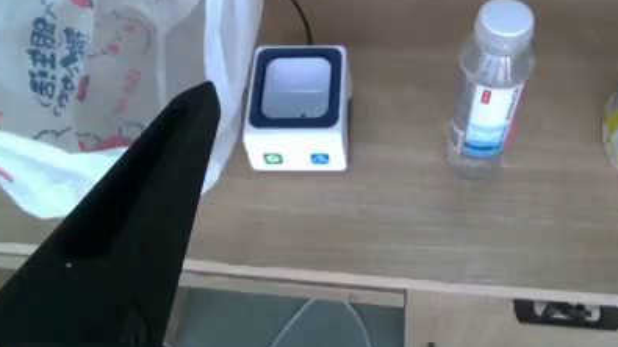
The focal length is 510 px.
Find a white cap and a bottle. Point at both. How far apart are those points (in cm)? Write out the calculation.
White cap: at (506, 21), depth ≈ 34.7 cm
Bottle: at (495, 58), depth ≈ 36.0 cm
Difference in the image plane ≈ 2.5 cm
Depth difference = 36.0 - 34.7 = 1.3 cm
Straight-line distance = √(difference in the image plane² + depth difference²) = √(2.5² + 1.3²) = 2.8 cm
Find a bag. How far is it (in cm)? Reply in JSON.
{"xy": [116, 22], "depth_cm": 51.5}
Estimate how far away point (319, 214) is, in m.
0.484
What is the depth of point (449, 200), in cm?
49.4
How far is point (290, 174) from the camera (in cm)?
50.8
